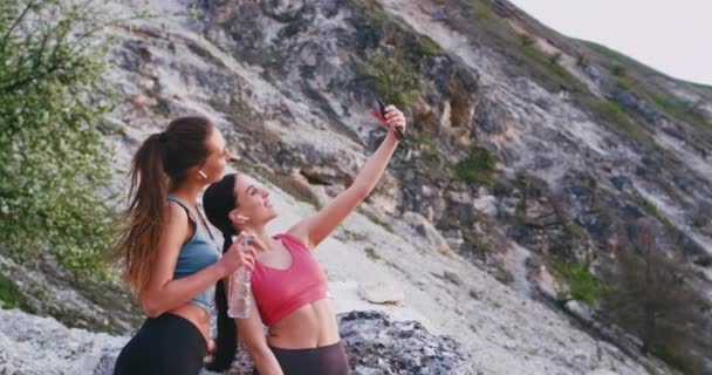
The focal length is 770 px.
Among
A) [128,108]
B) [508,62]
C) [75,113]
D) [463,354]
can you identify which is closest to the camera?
[463,354]

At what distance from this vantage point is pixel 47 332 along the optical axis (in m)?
11.7

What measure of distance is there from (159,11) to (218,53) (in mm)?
5747

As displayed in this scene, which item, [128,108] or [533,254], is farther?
[533,254]

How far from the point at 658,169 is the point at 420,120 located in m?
25.5

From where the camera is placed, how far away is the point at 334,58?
57.7 meters

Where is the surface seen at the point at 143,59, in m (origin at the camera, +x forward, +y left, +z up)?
(43.44, 11.92, 7.19)

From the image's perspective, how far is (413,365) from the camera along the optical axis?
7438mm

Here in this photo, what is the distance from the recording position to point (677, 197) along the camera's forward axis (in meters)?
66.7

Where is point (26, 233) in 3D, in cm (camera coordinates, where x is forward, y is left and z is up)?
(1426, 607, -85)

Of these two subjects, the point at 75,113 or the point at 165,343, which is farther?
the point at 75,113

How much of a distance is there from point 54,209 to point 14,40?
132 inches

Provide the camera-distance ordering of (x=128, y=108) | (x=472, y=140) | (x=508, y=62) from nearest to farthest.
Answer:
(x=128, y=108)
(x=472, y=140)
(x=508, y=62)

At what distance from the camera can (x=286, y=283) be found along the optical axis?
5.36m

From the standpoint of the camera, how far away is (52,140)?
1422 cm

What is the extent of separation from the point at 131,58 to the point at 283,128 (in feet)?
31.4

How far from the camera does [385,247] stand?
35188 mm

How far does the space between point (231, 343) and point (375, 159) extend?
1943 millimetres

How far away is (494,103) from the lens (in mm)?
65062

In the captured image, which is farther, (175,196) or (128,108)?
(128,108)

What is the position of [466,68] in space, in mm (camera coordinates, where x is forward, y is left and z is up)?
(62594, -8947, 9610)

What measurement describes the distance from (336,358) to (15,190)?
10.1 m

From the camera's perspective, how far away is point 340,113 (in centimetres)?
5403
